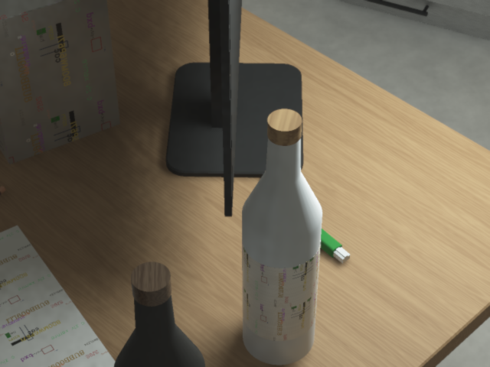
Prompt: What's the z-distance of the bottle at (280,251) from the camera?
Response: Depth: 1.02 meters.

Prompt: How far is it from the point at (238,235) over to the bottle at (280,251)?
Response: Around 0.26 meters, point to point.

Prompt: For this image, determine the depth of the plug at (333,247).
Response: 1.24 meters from the camera.

Prompt: Looking at this photo, is the point at (486,332) or the point at (102,108) farther from where the picture was taken?
Response: That would be the point at (486,332).

Prompt: Tell me the distance from the camera to the monitor at (204,115).
Response: Its depth is about 1.41 meters.

Prompt: camera to the point at (429,229) distance pls
Response: Close to 1.28 meters.

Prompt: need distance the plug at (333,247) to the monitor at (204,115)
Response: Around 0.28 meters.

Prompt: How far does the point at (271,99) lie from the point of view of this shot?
Response: It's roughly 1.44 meters from the lens.

